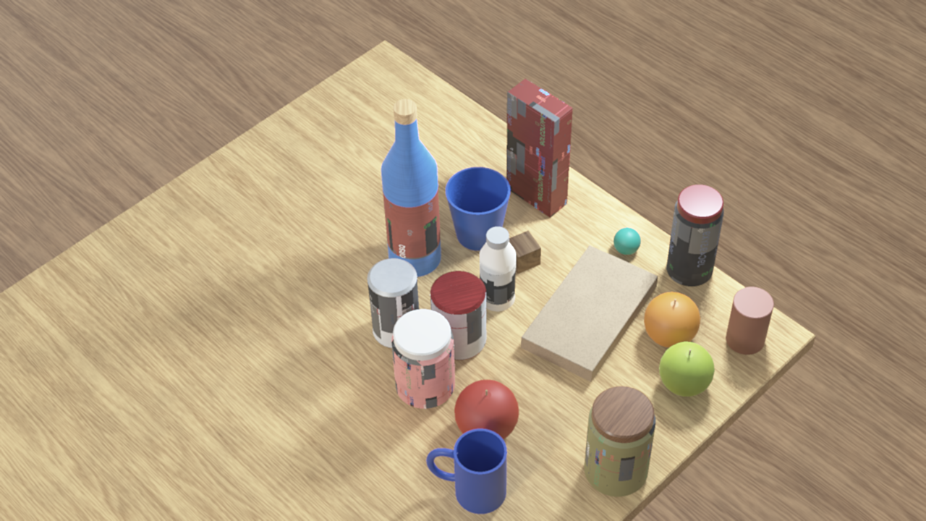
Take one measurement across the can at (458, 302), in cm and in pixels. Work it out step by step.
Real size ≈ 12.5 cm
Edges: (458, 270), (458, 359)
Size in pixels = 359 - 270 = 89 px
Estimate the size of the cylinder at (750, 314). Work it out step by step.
Real size ≈ 9.6 cm
Edges: (742, 354), (756, 287)
Size in pixels = √((756 - 742)² + (354 - 287)²) = 68 px
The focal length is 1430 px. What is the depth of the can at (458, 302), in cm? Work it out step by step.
Depth = focal length × real size / size in pixels = 1430 × 12.5 / 89 = 200.8 cm
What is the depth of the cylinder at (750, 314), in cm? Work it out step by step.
Depth = focal length × real size / size in pixels = 1430 × 9.6 / 68 = 201.9 cm
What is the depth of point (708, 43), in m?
3.613
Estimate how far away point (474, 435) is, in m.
1.779
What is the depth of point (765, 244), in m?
3.188
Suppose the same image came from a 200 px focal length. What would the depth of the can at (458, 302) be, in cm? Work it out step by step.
Depth = focal length × real size / size in pixels = 200 × 12.5 / 89 = 28.1 cm
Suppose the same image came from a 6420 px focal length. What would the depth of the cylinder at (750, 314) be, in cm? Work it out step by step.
Depth = focal length × real size / size in pixels = 6420 × 9.6 / 68 = 906.4 cm
